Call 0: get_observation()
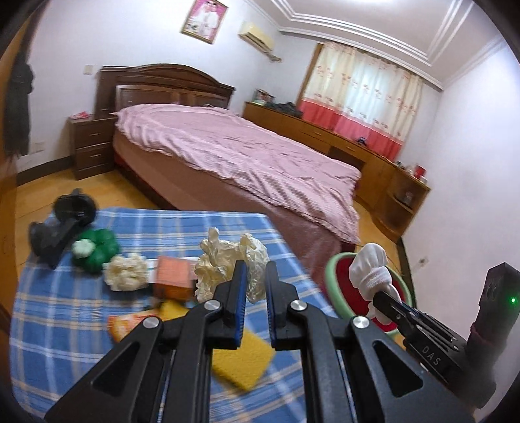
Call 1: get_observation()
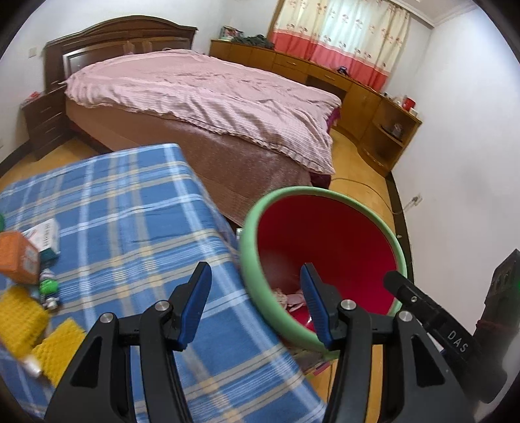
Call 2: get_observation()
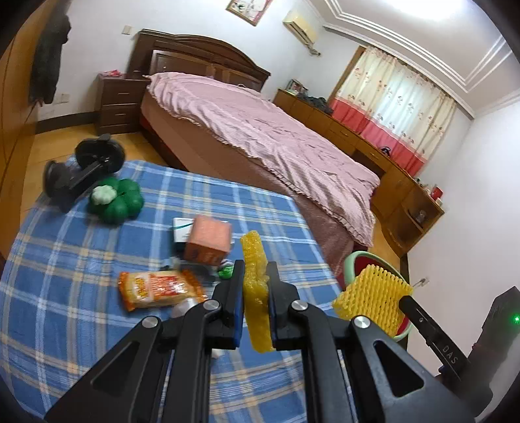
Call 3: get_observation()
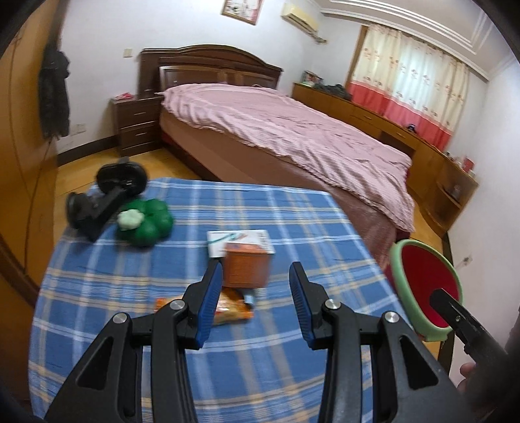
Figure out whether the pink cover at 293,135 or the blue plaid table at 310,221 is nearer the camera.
The blue plaid table.
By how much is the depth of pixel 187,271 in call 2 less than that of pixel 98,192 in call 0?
0.957 meters.
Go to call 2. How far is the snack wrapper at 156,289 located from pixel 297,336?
Around 0.185 meters.
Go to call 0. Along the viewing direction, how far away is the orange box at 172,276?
Around 0.228 meters.
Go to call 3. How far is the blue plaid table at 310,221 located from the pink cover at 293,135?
Around 0.748 meters.
